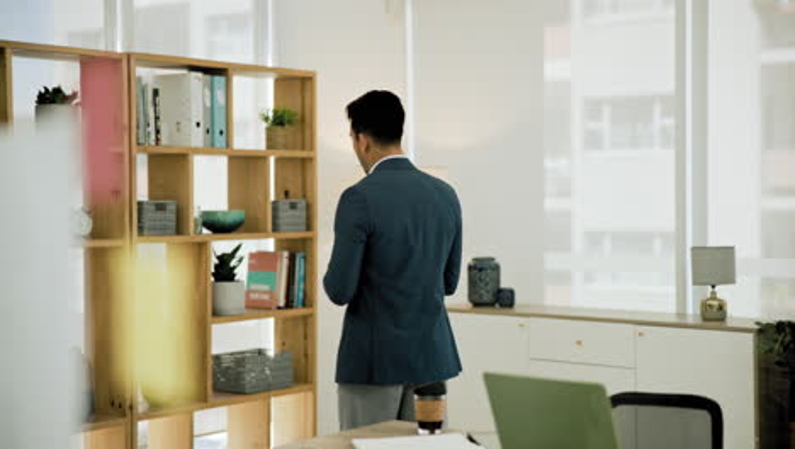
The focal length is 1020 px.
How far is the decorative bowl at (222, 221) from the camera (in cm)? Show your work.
Edge pixels: (200, 221), (245, 220)
Real size ~ 20.6 cm
Size in pixels = sqrt((245 - 200)**2 + (221 - 220)**2) = 45 px
Distance from the camera = focal length * real size / size in pixels = 1020 * 20.6 / 45 = 466.9 cm
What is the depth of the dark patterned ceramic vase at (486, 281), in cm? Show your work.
Edge pixels: (483, 256), (483, 306)
Real size ~ 27.7 cm
Size in pixels = 306 - 256 = 50 px
Distance from the camera = focal length * real size / size in pixels = 1020 * 27.7 / 50 = 565.1 cm
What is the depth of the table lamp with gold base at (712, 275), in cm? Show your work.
Edge pixels: (713, 246), (713, 321)
Real size ~ 36.0 cm
Size in pixels = 321 - 246 = 75 px
Distance from the camera = focal length * real size / size in pixels = 1020 * 36.0 / 75 = 489.6 cm
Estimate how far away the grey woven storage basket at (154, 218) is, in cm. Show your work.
Edge pixels: (137, 218), (177, 218)
Real size ~ 17.3 cm
Size in pixels = 177 - 137 = 40 px
Distance from the camera = focal length * real size / size in pixels = 1020 * 17.3 / 40 = 441.1 cm
